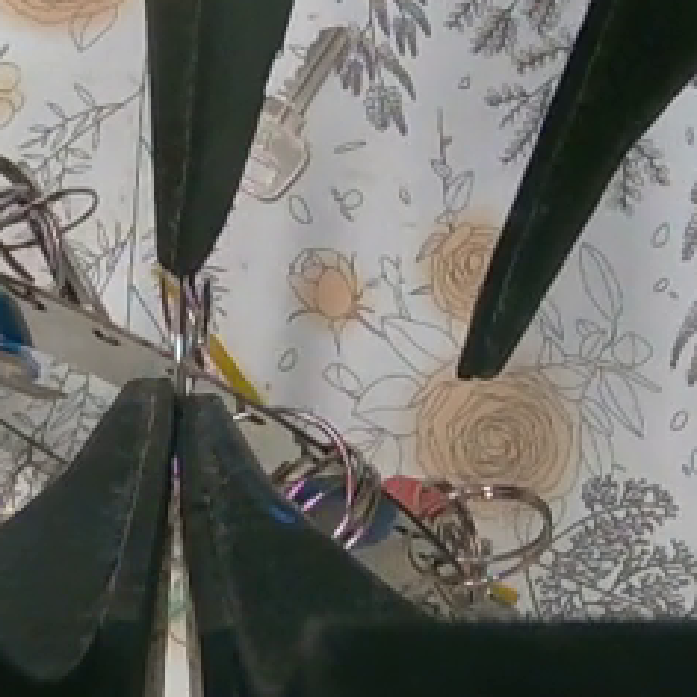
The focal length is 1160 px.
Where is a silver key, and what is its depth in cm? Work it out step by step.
Pixel: (279, 158)
Endpoints: (263, 200), (322, 29)
Apparent size = √((322 - 263)² + (200 - 29)²) = 181 px
Actual size ≈ 5.0 cm
Depth = focal length · actual size / apparent size = 1160 · 5.0 / 181 = 32.0 cm
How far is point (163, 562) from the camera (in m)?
0.090
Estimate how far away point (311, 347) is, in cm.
29.3
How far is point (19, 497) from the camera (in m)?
0.285
